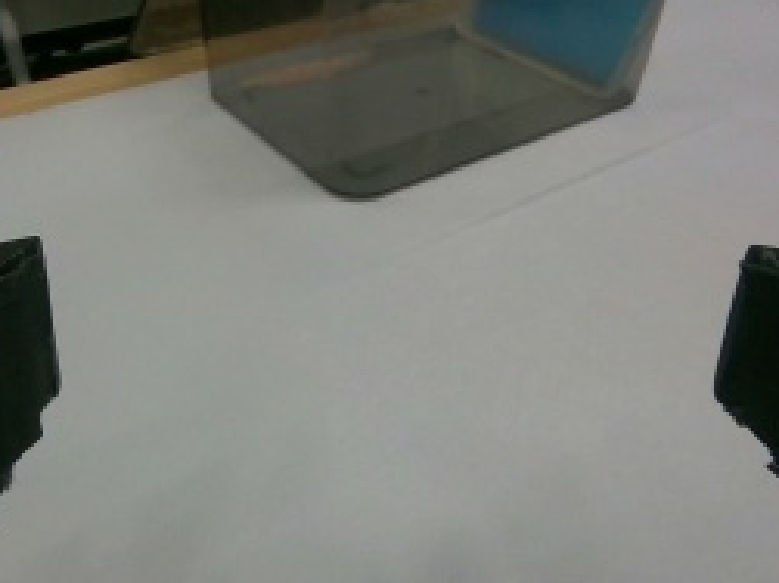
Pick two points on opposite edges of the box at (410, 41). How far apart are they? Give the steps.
True size ≈ 25.7 cm
Edges: (208, 65), (658, 13)
Size in pixels = sqrt((658 - 208)^2 + (65 - 13)^2) = 453 px
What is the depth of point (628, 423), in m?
0.22
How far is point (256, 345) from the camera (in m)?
0.25
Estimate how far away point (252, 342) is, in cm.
25.1
